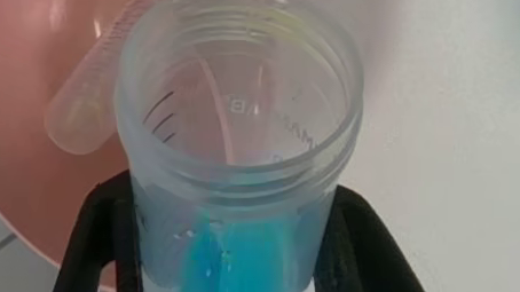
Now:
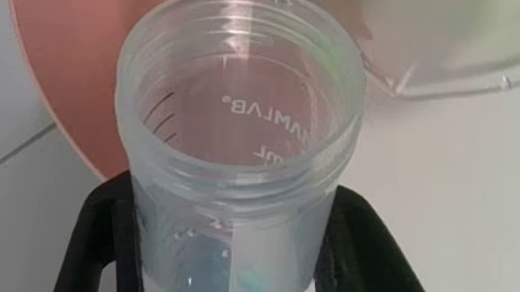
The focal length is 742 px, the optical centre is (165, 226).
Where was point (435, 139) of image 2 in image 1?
[377, 163]
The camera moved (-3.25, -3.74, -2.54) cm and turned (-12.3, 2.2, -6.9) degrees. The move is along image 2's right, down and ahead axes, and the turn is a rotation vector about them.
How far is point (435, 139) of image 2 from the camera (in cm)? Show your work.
Match in image 1: (377, 163)
Lens distortion: small
Corrected for the turn = (377, 163) rotated by (12.3, -2.2, 6.9) degrees = (370, 25)
Parallax in y = 25 - 139 = -114 px
Pixels from centre = 25 - 226 = -201 px
Depth = (focal length * move down - pixels from centre * move ahead) / parallax = (742 * (-3.74) - (-201) * (-2.54)) / (-114) = (-2775.08 - 510.54) / (-114) = -3285.62 / (-114) = 28.8 cm
